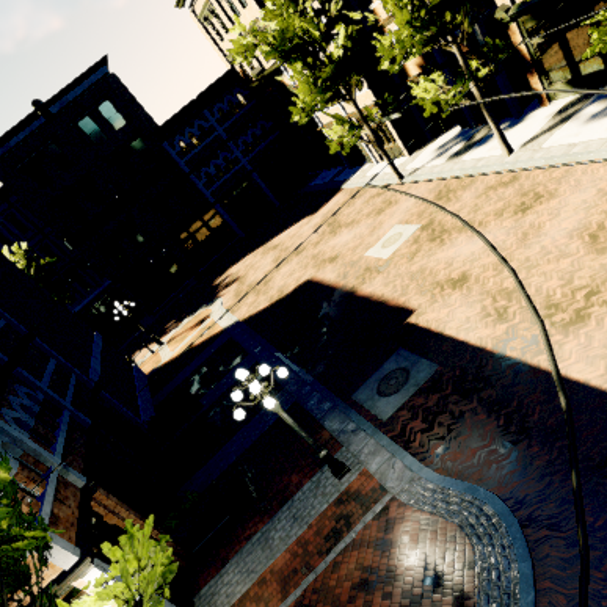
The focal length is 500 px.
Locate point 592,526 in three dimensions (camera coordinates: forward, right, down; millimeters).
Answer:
(6964, 4477, 3453)

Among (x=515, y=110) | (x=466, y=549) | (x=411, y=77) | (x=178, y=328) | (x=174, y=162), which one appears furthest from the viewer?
(x=174, y=162)

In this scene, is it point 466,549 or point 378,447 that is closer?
point 466,549

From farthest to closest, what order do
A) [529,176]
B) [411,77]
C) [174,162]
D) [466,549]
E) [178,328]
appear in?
1. [174,162]
2. [178,328]
3. [411,77]
4. [529,176]
5. [466,549]

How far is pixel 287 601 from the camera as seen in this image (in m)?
9.62

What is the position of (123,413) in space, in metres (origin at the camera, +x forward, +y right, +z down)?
(19.90, -6.86, 4.36)

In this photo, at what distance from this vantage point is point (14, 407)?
1307 cm

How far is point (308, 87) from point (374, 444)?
682 inches

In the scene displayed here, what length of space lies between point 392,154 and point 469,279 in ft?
58.2

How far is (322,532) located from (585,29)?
1929 cm

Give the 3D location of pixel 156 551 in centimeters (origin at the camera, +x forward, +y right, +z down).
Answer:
(792, -234, 400)

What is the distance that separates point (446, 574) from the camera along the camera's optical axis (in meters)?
7.90

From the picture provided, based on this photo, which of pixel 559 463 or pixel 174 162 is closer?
pixel 559 463

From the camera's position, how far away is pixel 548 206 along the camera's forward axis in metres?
15.3

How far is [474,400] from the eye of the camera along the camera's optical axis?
10786 millimetres

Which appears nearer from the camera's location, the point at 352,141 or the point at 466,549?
the point at 466,549

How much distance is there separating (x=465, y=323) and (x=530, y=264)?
2490mm

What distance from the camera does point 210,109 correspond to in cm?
4189

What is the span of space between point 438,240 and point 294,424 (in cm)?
1044

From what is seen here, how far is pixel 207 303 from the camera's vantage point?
33.9 metres

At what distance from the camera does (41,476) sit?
1161cm

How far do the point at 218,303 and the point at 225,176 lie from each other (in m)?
14.9

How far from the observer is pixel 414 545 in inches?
343
